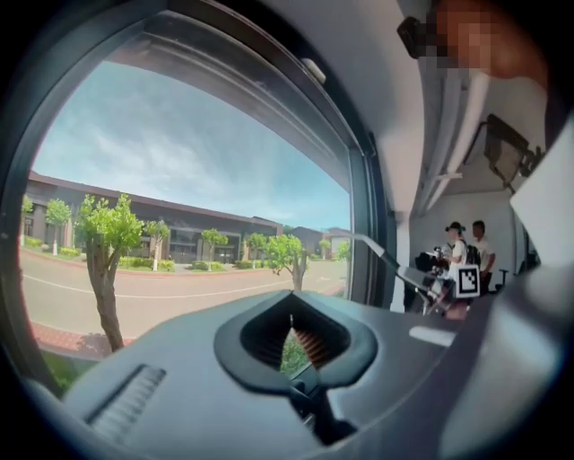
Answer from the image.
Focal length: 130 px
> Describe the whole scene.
A fisheye view looks over a grey gripper toward a big window, with a road, leafy trees and a long low building outside under a blue sky with thin clouds. On the right is an indoor area with pale walls, where two people in light tops stand near some equipment. Part of the upper right corner is pixelated.
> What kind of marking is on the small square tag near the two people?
It has a black and white blocky pattern, like a printed visual marker.
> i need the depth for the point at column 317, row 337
7.6 cm
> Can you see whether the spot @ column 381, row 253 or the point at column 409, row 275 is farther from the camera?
The spot @ column 381, row 253
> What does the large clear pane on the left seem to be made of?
It seems to be made of glass or a similar clear material.
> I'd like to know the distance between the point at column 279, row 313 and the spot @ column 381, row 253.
31.1 cm
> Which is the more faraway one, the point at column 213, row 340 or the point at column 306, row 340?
The point at column 306, row 340
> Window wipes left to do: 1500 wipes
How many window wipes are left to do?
There are 1500 wipes left to do.
